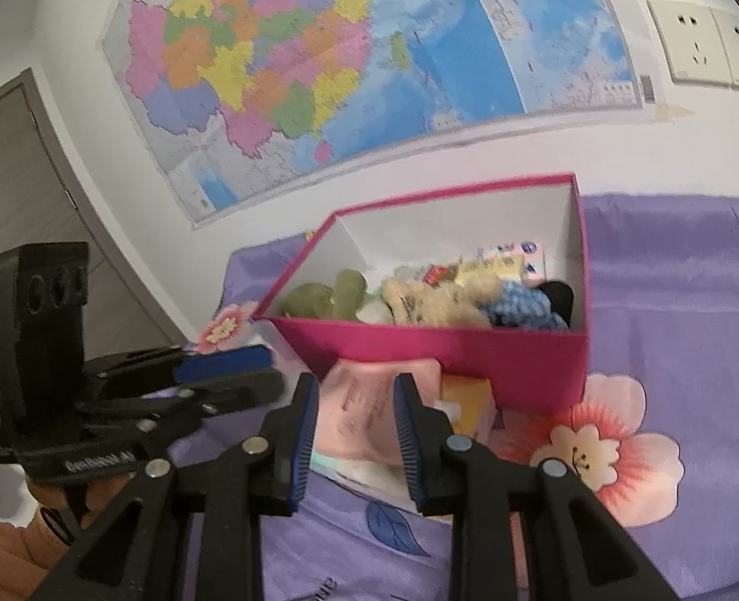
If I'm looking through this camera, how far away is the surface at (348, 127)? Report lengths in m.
~0.376 m
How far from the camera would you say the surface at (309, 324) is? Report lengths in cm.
~25.0 cm
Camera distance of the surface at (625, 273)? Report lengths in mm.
~257 mm
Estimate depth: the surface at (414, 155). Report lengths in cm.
~36.5 cm
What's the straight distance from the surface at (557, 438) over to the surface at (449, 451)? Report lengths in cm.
~16.2 cm
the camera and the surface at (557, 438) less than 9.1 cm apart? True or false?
False
